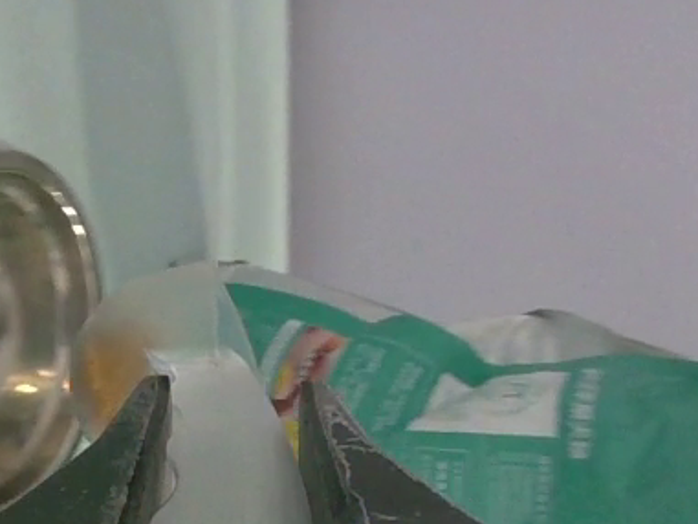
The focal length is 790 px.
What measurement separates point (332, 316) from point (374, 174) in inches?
18.54

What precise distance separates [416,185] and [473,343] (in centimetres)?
48.5

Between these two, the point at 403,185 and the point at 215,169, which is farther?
the point at 403,185

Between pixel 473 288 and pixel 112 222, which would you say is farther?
pixel 473 288

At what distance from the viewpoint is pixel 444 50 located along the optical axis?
87.5 centimetres

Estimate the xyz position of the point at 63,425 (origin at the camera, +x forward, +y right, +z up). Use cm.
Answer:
(31.3, -11.9, -6.8)

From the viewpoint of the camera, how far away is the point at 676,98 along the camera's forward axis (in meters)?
0.842

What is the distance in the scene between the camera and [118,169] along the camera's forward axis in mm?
458

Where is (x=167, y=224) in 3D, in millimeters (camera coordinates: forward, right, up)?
(533, -125, 26)

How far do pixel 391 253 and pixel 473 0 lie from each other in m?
0.282

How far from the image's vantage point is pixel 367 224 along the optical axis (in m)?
0.910

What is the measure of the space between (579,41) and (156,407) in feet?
2.673

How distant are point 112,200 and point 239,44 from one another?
271mm

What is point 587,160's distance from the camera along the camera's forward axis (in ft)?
2.832

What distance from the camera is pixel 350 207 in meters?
0.910

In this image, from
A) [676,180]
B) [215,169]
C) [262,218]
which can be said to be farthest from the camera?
[676,180]

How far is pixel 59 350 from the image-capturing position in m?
0.324

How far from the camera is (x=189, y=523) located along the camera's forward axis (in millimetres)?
108

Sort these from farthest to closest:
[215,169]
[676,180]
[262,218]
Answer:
1. [676,180]
2. [262,218]
3. [215,169]

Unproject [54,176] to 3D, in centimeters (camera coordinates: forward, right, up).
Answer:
(29.3, -11.4, 3.3)

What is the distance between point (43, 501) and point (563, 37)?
0.850m

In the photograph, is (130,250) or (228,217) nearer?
(130,250)

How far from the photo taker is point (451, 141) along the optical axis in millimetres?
885
